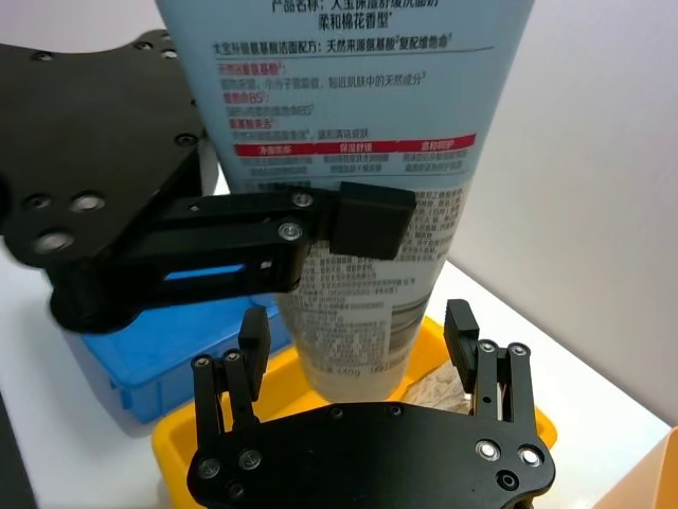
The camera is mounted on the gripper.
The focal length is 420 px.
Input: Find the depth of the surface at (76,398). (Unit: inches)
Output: around 12.9 inches
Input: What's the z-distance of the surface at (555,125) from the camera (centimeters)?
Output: around 42.2 centimeters
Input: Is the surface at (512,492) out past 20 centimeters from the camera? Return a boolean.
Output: false
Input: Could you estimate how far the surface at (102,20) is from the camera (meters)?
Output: around 0.641 meters
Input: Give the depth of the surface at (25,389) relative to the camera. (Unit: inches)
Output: around 12.8 inches
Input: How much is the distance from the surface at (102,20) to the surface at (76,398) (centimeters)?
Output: around 59.3 centimeters
